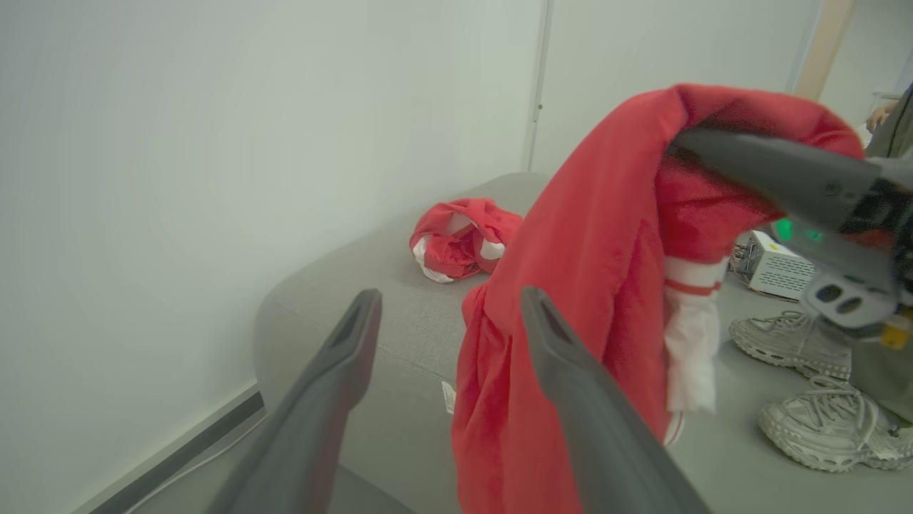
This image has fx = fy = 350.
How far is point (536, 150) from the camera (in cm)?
157.6
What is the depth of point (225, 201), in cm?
56.9
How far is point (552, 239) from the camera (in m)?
0.155
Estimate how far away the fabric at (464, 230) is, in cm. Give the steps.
Real span ≈ 13.3 cm
Endpoints: (435, 281), (483, 198)
Apparent span = √((483 - 435)² + (281 - 198)²) = 96 px
Depth = focal length × real span / apparent span = 350 × 13.3 / 96 = 48.5 cm
